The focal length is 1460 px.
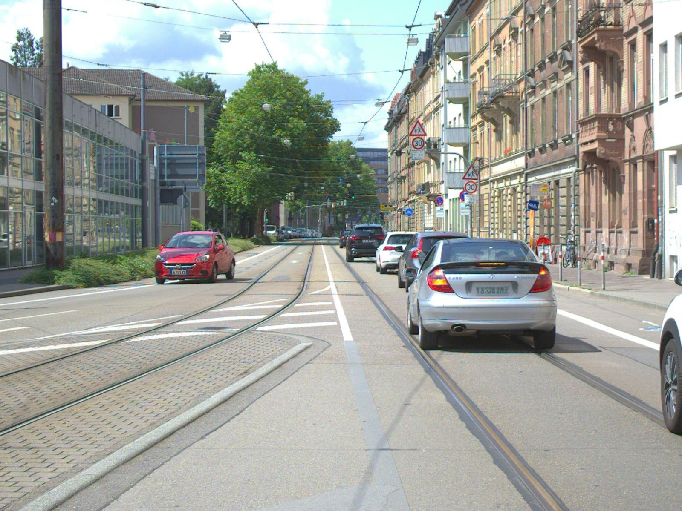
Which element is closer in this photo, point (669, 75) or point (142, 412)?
point (142, 412)

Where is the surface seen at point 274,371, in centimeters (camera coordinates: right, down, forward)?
(-69, 120, 1522)

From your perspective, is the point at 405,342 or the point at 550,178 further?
the point at 550,178

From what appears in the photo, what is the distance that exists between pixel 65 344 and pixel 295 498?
1143 centimetres

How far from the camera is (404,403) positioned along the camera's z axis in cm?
1293

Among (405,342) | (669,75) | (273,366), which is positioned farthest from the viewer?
(669,75)

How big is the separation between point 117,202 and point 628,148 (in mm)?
33319

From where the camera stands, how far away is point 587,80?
53.7 metres

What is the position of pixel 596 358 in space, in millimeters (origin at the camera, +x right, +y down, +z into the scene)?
(3023, 1213, 17271)

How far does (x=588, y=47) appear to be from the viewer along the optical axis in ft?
175

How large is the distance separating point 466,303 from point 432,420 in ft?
18.6

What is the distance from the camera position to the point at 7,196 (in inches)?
1884

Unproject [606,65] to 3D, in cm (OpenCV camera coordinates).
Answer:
(903, -643, 4961)

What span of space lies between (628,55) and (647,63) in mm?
2271

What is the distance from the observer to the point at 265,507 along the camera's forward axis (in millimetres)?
8097

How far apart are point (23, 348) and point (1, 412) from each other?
7021mm

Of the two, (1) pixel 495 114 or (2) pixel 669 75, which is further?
(1) pixel 495 114

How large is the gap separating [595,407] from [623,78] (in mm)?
35950

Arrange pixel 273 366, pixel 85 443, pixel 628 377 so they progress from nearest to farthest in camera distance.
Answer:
pixel 85 443 < pixel 628 377 < pixel 273 366

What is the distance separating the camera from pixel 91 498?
827cm

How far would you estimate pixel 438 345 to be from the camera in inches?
708

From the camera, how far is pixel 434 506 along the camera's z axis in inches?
322

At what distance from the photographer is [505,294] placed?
17486 millimetres
